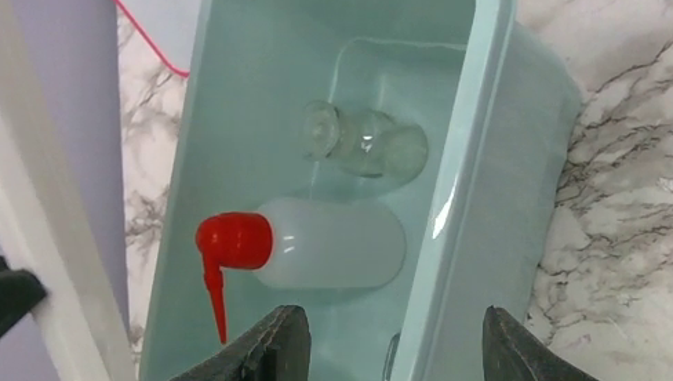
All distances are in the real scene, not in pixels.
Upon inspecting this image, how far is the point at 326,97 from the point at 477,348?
21.8 cm

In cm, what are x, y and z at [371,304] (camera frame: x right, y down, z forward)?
(2.7, 8.6, 44.9)

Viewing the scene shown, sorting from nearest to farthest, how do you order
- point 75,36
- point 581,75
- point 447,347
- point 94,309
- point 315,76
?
point 94,309 < point 447,347 < point 581,75 < point 315,76 < point 75,36

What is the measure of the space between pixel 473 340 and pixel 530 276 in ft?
0.22

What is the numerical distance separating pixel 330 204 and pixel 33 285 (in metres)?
0.20

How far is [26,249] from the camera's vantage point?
24.1 cm

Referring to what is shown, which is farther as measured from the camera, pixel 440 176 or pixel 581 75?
pixel 581 75

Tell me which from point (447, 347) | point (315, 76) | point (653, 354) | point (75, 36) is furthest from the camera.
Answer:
point (75, 36)

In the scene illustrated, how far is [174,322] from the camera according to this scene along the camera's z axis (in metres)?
0.40

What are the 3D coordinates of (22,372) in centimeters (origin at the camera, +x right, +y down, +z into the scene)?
(-33.9, 19.9, 68.0)

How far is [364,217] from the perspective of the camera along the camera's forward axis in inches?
16.21

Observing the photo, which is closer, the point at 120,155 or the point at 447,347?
the point at 447,347

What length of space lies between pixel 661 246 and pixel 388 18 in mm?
202

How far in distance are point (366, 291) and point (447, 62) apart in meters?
0.18

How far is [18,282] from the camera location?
0.783 ft

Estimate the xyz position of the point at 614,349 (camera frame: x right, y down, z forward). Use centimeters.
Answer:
(15.9, 9.1, 31.9)

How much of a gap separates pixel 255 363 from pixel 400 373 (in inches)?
6.15

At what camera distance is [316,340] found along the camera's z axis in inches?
18.62

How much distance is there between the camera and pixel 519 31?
0.27 m

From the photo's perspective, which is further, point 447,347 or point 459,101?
point 447,347

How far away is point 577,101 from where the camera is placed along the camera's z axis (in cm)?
33.8

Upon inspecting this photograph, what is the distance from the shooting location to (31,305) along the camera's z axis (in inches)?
9.54

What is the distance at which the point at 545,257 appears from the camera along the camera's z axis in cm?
35.6
